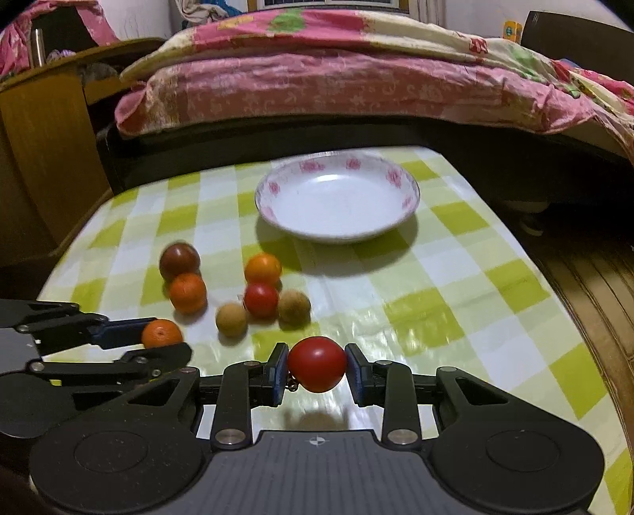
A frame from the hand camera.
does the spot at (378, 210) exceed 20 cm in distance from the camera yes
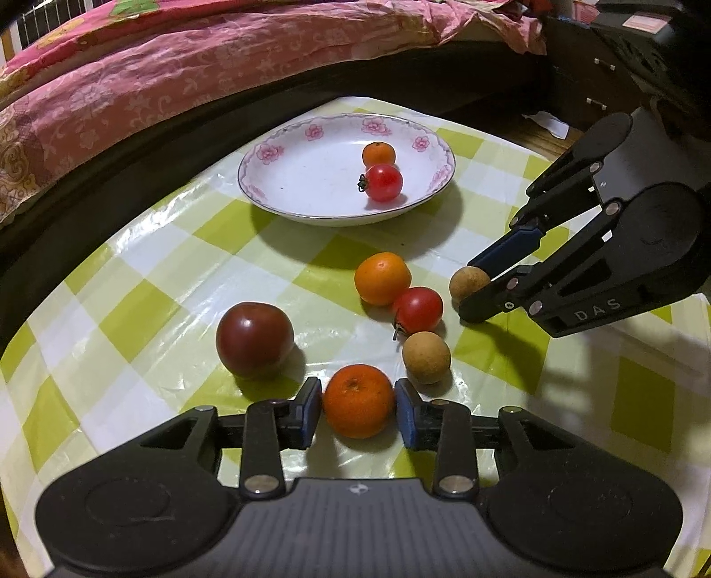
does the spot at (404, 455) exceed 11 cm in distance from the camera yes
